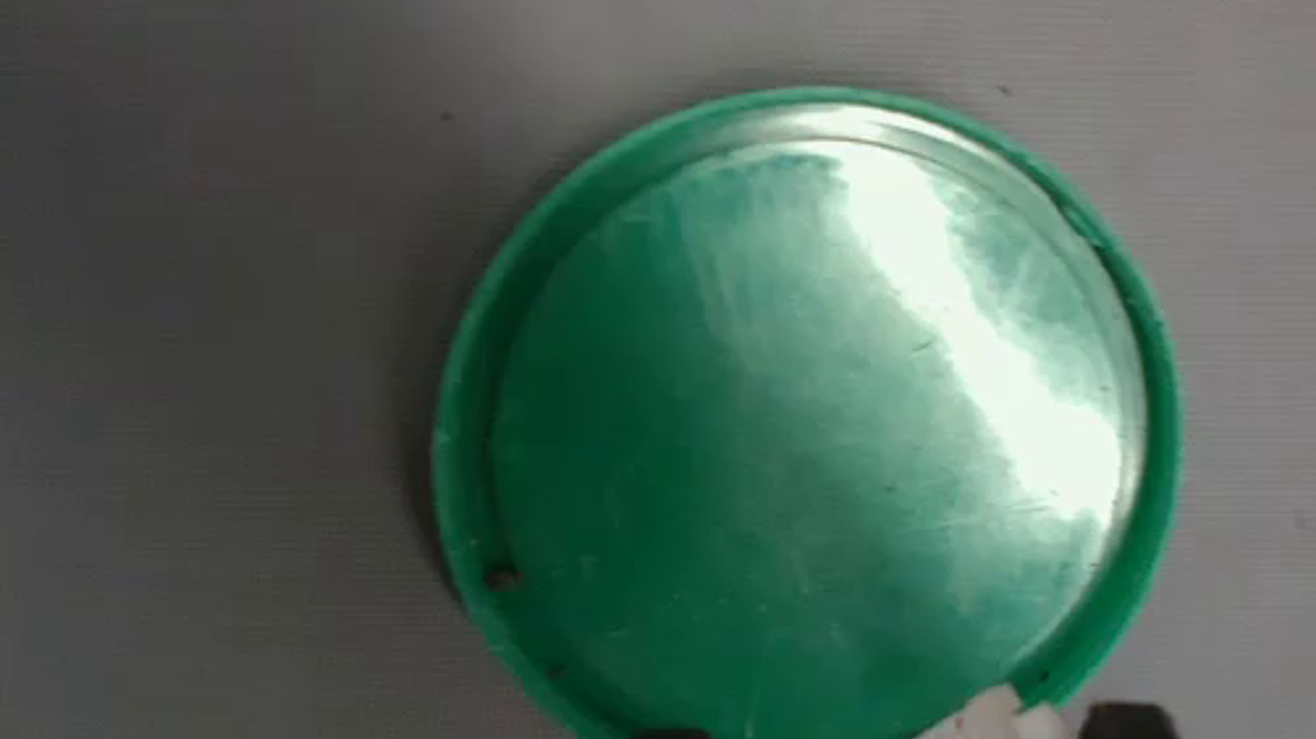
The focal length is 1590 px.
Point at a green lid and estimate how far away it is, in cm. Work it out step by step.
Location: (808, 431)
Opposite edges: (450, 563), (1149, 300)
Apparent size = √((1149 − 450)² + (563 − 300)²) = 747 px
Physical size ≈ 8.7 cm
Distance from the camera = focal length × physical size / apparent size = 1590 × 8.7 / 747 = 18.5 cm
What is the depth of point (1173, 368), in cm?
18.8
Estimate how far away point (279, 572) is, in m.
0.184
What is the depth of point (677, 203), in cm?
17.9
